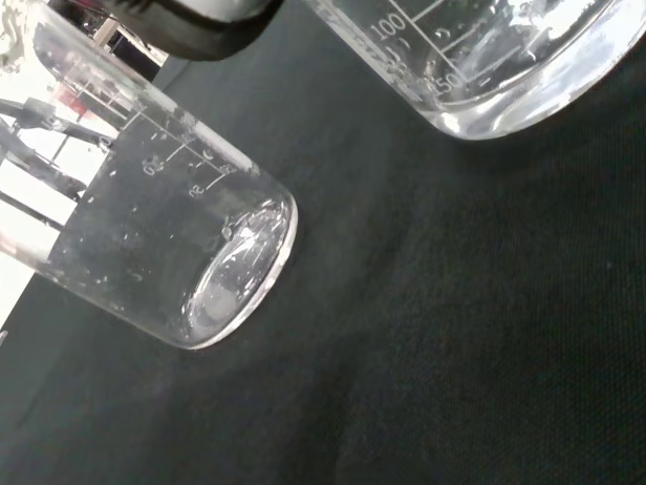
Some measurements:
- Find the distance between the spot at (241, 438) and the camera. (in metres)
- Approx. 0.151 metres.
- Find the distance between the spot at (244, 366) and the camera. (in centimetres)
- Approx. 17.0 centimetres.
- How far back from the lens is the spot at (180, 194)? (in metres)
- Approx. 0.174 metres.
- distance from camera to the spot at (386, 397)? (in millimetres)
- Approx. 121 millimetres.
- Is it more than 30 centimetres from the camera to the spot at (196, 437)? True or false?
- False.
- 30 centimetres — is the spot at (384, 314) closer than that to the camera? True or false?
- True.
